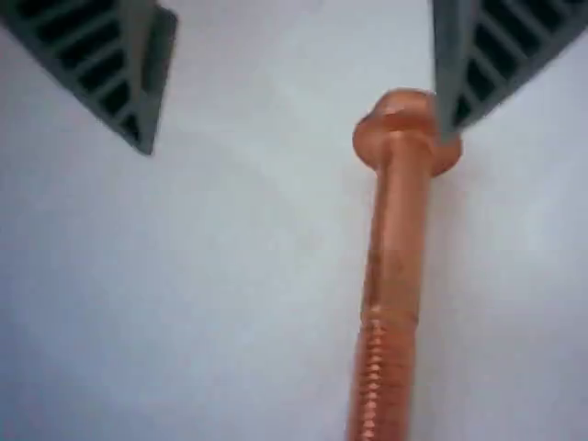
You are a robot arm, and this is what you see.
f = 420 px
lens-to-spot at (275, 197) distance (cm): 18
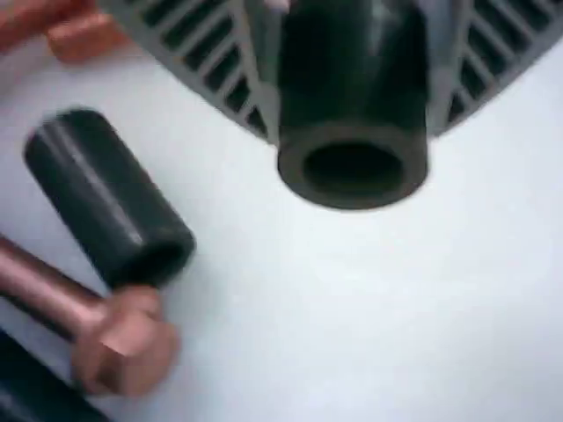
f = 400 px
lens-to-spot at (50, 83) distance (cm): 15
